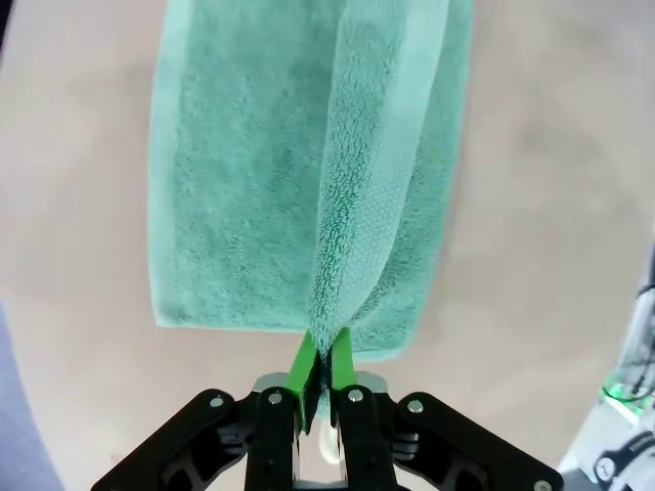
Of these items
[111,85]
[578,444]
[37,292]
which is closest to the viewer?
[111,85]

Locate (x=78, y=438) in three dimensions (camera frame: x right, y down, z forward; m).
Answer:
(-0.248, 0.187, 0.278)

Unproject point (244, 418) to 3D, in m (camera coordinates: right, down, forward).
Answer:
(-0.024, 0.049, 0.100)

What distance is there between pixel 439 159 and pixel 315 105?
0.283ft

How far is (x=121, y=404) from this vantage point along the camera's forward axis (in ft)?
0.880

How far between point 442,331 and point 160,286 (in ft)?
0.682

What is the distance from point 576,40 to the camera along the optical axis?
0.210m

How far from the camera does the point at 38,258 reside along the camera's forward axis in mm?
231

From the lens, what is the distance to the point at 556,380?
290 mm

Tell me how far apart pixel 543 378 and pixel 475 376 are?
79 mm

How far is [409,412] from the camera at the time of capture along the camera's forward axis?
9.6 centimetres

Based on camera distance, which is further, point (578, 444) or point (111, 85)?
point (578, 444)

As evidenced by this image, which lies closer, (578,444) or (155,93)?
(155,93)

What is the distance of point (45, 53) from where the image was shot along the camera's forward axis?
19.1 centimetres

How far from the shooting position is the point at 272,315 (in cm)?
25.2

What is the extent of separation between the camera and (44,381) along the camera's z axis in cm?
26.0

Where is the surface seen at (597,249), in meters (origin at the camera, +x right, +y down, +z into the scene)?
(0.230, -0.002, 0.257)

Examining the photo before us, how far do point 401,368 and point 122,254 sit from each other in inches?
8.76

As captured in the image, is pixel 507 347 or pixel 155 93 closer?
pixel 155 93

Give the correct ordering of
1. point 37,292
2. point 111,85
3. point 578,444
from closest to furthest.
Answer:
point 111,85, point 37,292, point 578,444

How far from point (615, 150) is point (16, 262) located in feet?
1.659

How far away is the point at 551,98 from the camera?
0.732 feet

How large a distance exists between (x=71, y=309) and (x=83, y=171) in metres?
0.110
